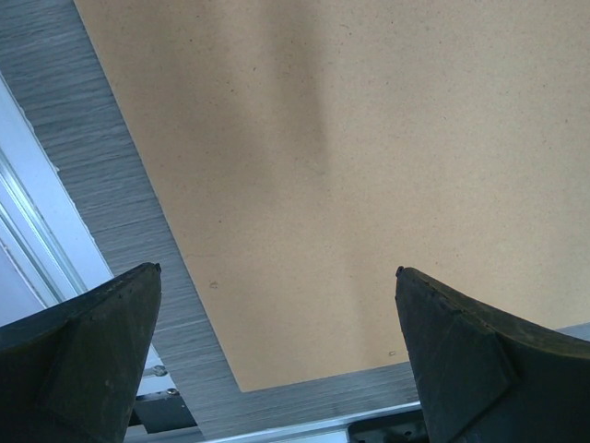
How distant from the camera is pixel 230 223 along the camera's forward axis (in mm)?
225

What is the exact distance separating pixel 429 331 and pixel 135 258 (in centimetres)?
17.6

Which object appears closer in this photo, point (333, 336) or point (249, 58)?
point (249, 58)

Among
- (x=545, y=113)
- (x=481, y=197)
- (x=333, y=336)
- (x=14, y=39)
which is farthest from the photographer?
(x=333, y=336)

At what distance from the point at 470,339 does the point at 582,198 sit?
200 millimetres

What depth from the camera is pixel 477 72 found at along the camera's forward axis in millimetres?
193

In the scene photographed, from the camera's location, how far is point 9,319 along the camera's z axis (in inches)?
10.55

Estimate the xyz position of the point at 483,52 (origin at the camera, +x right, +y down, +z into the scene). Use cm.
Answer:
(8.8, -7.9, 18.9)

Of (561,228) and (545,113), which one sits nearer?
(545,113)

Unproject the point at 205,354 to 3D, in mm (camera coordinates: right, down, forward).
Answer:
(-64, 94, 279)

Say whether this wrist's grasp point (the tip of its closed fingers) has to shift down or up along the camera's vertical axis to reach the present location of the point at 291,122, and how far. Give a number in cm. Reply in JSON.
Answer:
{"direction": "up", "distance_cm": 6.8}

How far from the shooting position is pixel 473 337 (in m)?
0.090

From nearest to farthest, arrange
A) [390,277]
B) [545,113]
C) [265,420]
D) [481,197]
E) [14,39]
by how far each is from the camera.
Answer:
[14,39]
[545,113]
[481,197]
[390,277]
[265,420]

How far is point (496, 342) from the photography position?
81mm

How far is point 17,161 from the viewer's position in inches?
8.33

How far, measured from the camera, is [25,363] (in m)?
0.070

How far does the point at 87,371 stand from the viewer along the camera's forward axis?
0.303 feet

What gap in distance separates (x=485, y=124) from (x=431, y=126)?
2.8cm

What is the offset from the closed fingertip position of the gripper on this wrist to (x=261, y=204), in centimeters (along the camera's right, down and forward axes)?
(-1.2, -2.8, 7.1)

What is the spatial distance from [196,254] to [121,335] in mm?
123

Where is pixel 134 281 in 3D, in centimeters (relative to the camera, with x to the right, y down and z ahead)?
(-5.1, 1.9, 12.3)

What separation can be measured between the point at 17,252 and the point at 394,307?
10.51 inches

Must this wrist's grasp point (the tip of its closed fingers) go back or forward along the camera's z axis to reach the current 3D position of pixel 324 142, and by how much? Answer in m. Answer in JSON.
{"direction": "forward", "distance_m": 0.056}

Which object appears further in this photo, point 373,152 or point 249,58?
point 373,152

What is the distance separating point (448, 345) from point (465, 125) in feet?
0.461

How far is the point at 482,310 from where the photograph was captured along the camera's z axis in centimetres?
10.0

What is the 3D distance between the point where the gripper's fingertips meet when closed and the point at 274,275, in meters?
0.099
